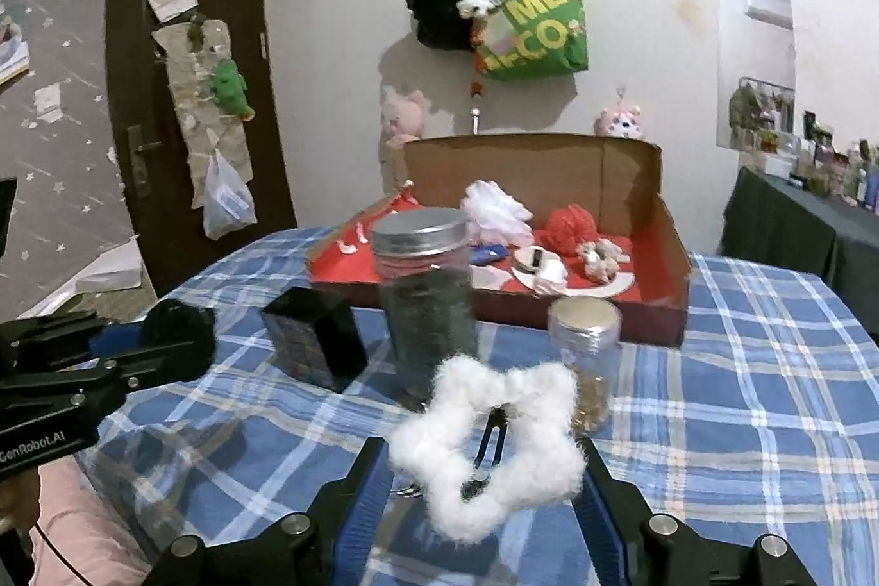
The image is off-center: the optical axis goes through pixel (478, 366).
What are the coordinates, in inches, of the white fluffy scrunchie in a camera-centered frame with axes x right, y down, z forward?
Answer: [0.7, 0.6, 4.7]
